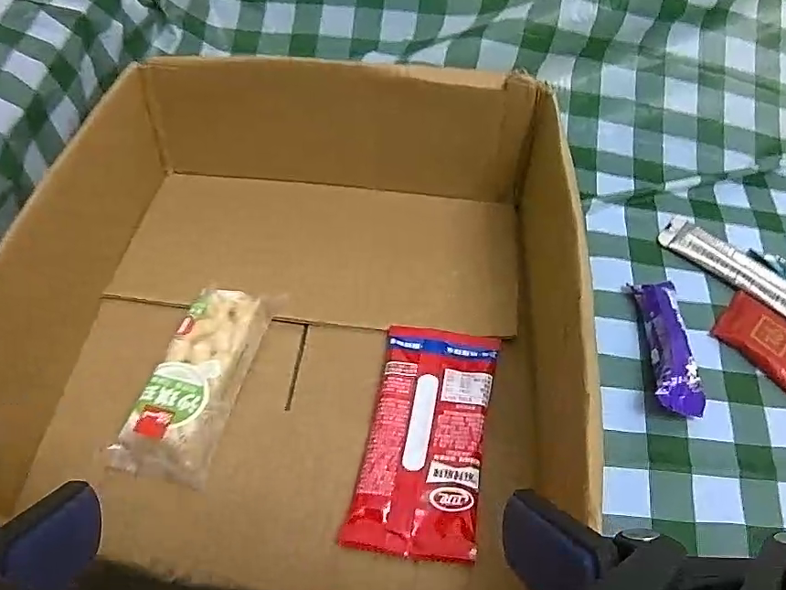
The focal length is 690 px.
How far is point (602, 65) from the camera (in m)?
0.539
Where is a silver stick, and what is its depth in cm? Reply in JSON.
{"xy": [744, 274], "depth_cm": 43.0}
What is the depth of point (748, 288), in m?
0.424
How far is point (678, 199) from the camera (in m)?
0.495
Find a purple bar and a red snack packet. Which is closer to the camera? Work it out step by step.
Purple bar: pixel (668, 359), depth ≈ 37.4 cm
Red snack packet: pixel (424, 444), depth ≈ 33.9 cm
Compare the depths: 33.9 < 37.4
Closer to the camera: red snack packet
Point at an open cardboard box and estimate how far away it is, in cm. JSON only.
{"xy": [570, 288], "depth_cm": 29.7}
